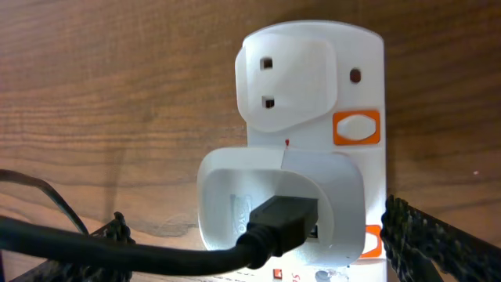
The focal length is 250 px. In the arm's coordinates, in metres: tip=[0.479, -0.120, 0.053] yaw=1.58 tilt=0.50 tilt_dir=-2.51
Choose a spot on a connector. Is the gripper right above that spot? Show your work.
Connector: pixel (282, 219)
Going straight down, the gripper lands at: (250, 229)
Offset right in the picture ≈ 0.018 m
Offset up in the picture ≈ 0.014 m
Picture right, in the arm's axes = (cos(yaw), sin(yaw)) = (cos(1.58), sin(1.58)) = (-0.009, 1.000)
Picture up, in the arm's axes = (-sin(yaw), cos(yaw)) = (-1.000, -0.009)
Move = offset right · picture right + offset up · picture up = 0.018 · (-0.009, 1.000) + 0.014 · (-1.000, -0.009) = (-0.014, 0.018) m
New position = tip + move = (0.479, -0.120) + (-0.014, 0.018) = (0.465, -0.102) m
Distance to move = √((-0.014)² + 0.018²) = 0.023 m
Lined up (within 0.02 m)? 0.023 ≥ 0.02, so no
